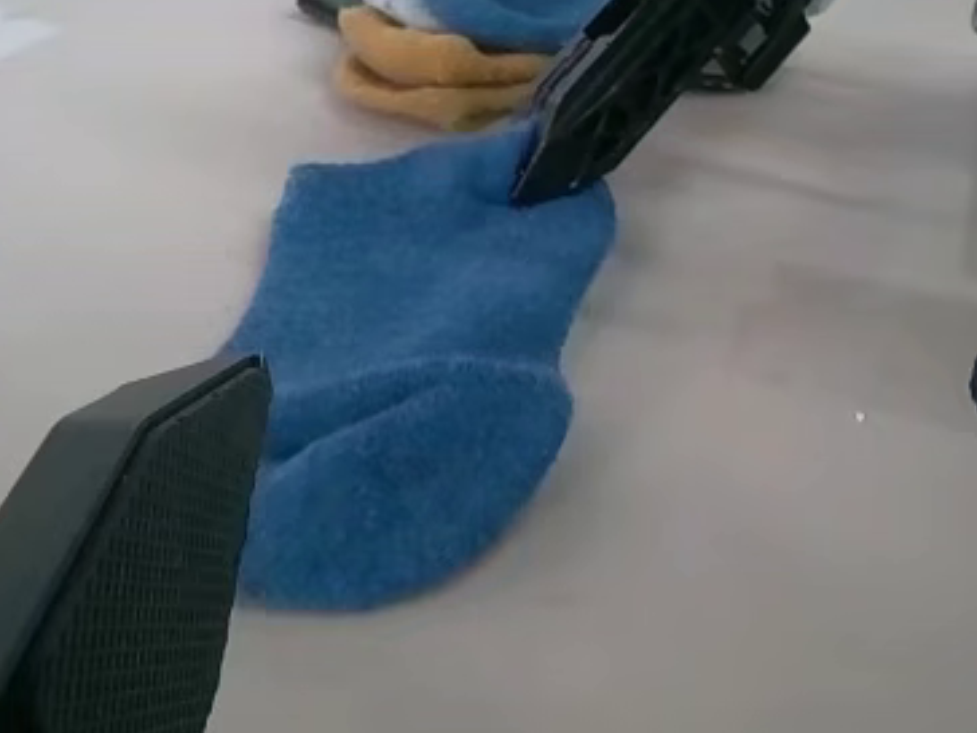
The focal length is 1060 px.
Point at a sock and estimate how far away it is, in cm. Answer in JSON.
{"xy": [401, 55], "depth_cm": 35.5}
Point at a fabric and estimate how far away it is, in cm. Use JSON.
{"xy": [412, 310], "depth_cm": 25.1}
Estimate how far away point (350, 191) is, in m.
0.298
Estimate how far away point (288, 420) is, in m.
0.219
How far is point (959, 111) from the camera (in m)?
0.370
